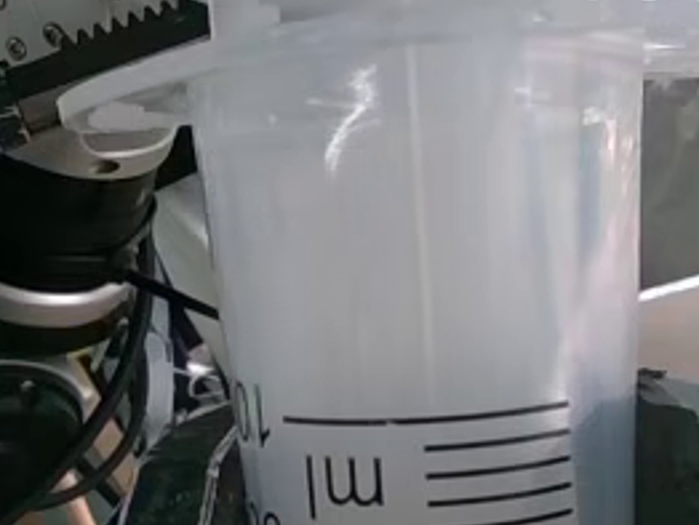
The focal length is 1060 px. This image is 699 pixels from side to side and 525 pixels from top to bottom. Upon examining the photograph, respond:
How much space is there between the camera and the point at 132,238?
12.41 inches

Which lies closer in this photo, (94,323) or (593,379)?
(593,379)

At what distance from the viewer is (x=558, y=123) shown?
7.8 centimetres

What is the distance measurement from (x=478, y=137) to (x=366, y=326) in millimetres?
16

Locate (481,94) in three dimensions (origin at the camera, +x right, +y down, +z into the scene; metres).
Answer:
(0.009, -0.012, 0.076)

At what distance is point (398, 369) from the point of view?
0.253 ft

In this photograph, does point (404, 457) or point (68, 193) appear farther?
point (68, 193)

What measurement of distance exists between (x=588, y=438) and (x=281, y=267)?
0.027 meters

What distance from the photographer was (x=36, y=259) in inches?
11.84

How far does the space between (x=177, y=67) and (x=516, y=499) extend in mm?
43

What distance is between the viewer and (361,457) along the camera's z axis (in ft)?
0.256

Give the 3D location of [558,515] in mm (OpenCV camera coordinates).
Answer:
(16, 19, 79)

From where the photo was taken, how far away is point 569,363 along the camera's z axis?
79 mm

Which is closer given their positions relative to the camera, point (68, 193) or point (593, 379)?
point (593, 379)

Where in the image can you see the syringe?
(422, 427)

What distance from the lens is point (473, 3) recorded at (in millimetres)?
75

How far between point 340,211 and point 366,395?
0.014m

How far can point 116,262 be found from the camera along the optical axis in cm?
31.8
